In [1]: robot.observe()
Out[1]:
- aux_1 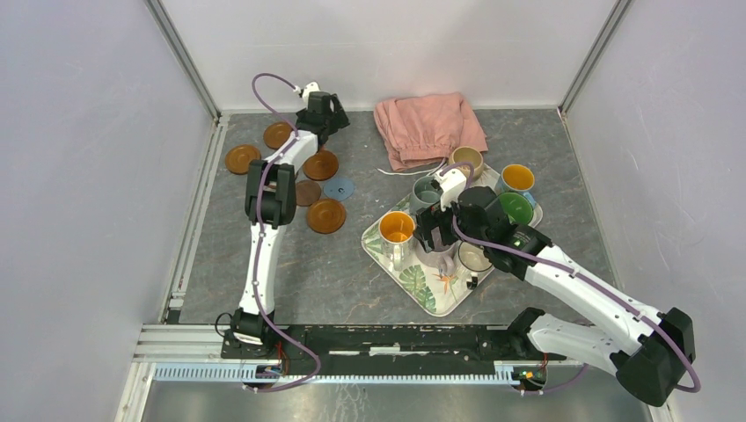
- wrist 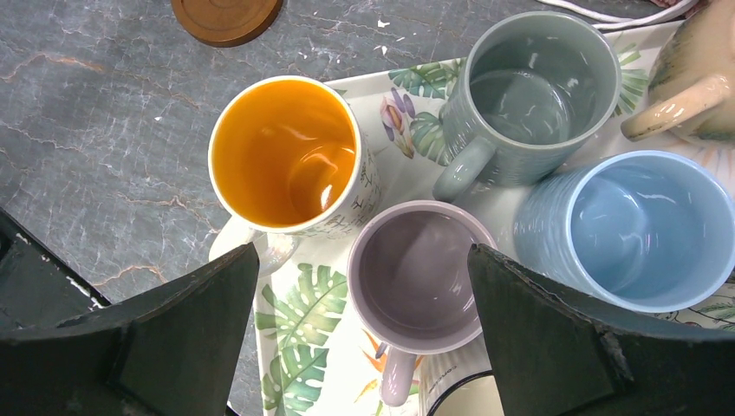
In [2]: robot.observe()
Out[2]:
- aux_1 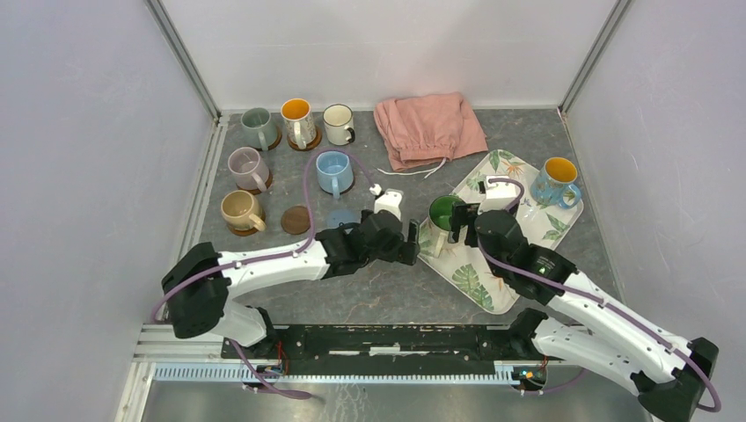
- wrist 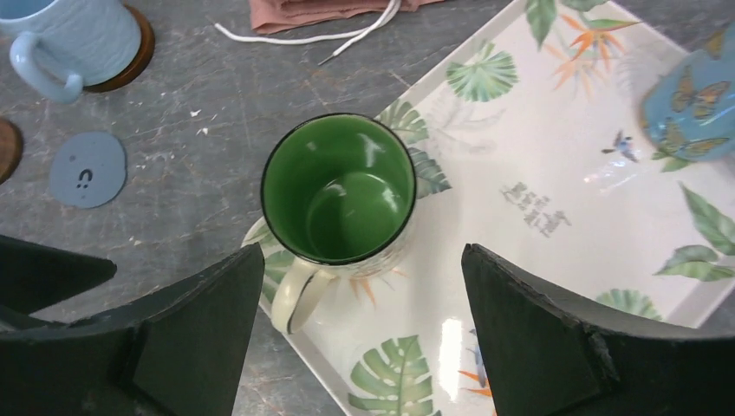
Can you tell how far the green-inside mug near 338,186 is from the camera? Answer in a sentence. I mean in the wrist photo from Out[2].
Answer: The green-inside mug near 338,186 has a depth from the camera of 34.5cm.
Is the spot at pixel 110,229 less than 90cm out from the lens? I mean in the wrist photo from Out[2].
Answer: yes
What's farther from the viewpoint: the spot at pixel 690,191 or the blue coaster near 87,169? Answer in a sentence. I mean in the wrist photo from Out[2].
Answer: Of the spot at pixel 690,191 and the blue coaster near 87,169, the more remote from the camera is the blue coaster near 87,169.
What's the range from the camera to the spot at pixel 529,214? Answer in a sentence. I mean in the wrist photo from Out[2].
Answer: The distance between the lens and the spot at pixel 529,214 is 33.1cm.
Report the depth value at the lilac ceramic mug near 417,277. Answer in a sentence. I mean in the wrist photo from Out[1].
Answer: The range from the camera to the lilac ceramic mug near 417,277 is 30.1cm.
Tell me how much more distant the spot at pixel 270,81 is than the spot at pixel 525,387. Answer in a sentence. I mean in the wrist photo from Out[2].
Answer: Along the optical axis, the spot at pixel 270,81 is offset behind the spot at pixel 525,387 by 30.4cm.
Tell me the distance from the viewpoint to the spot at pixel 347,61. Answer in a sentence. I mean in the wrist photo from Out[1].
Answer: Looking through the camera, the spot at pixel 347,61 is about 33.7cm away.
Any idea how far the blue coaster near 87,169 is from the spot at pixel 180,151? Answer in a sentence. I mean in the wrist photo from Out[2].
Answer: The spot at pixel 180,151 lies at a distance from the blue coaster near 87,169 of about 9.9cm.
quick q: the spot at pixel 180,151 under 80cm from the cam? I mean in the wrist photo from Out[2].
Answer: yes
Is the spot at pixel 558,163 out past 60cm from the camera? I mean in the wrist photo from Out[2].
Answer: no
